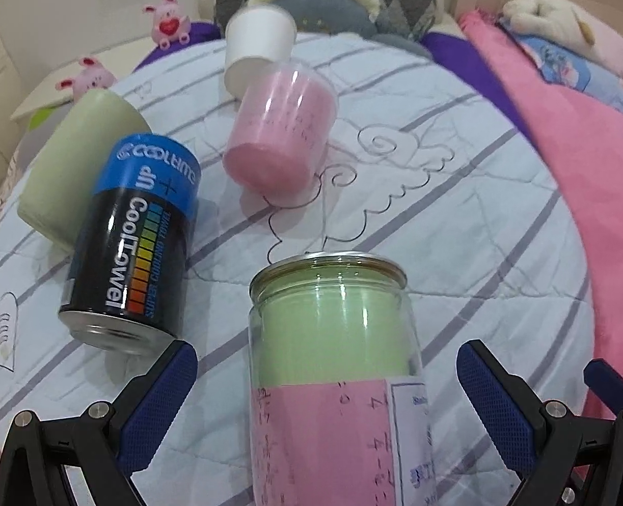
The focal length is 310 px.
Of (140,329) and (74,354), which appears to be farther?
(74,354)

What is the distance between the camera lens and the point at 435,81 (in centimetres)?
26.9

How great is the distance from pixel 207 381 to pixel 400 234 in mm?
136

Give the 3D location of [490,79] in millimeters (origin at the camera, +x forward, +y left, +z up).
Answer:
(538, -395, 389)

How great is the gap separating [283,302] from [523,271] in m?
0.156

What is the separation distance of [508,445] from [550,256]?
0.161 m

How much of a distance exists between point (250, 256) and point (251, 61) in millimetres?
160

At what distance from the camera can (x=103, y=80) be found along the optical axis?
0.432 metres

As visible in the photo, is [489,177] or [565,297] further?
[489,177]

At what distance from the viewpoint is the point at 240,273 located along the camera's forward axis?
0.571ft

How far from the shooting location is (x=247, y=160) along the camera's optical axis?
0.166 meters

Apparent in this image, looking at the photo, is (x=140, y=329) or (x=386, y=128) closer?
(x=140, y=329)

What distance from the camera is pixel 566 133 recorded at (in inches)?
18.16

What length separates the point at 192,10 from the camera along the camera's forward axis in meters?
0.749

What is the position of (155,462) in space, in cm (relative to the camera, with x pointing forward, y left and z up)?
(12.2, 8.3, -10.9)

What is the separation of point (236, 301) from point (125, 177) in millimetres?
89

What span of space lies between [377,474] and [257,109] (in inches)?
7.14

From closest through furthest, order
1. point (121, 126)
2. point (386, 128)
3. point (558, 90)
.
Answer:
point (121, 126) → point (386, 128) → point (558, 90)

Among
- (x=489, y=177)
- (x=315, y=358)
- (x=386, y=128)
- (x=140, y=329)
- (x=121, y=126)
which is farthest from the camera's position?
(x=386, y=128)

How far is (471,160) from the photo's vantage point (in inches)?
8.35

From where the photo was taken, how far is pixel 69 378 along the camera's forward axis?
14.0 centimetres

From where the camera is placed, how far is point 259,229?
7.42 inches

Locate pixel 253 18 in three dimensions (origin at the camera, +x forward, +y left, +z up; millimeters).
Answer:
(228, 56, 218)
